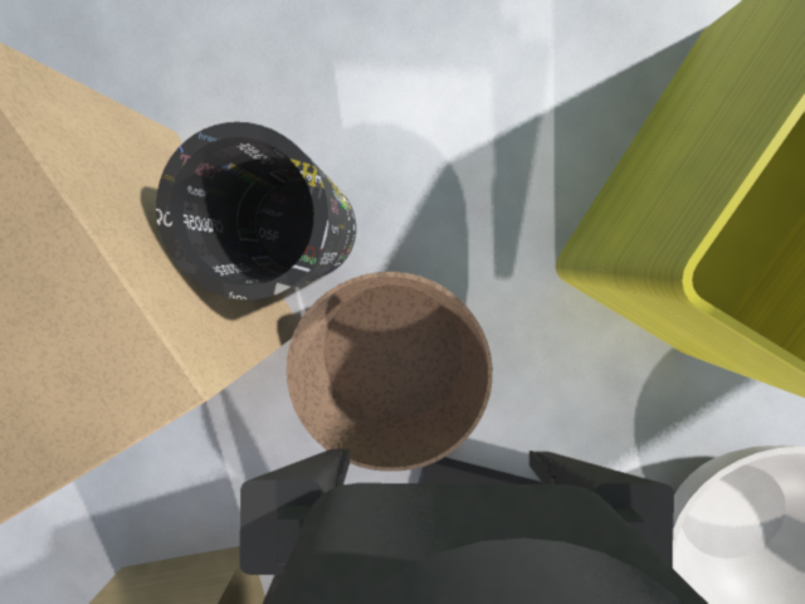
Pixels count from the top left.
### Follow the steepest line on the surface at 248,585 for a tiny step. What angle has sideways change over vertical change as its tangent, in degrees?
0 degrees

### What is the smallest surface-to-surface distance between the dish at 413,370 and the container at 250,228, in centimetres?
0.7 centimeters

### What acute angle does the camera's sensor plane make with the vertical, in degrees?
82 degrees

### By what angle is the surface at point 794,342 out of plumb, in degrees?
0 degrees

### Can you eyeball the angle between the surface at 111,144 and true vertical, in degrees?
0 degrees

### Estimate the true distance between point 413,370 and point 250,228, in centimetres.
10.2 centimeters

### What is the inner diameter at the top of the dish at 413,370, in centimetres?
8.2 centimeters

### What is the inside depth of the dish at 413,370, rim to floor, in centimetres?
3.2 centimeters

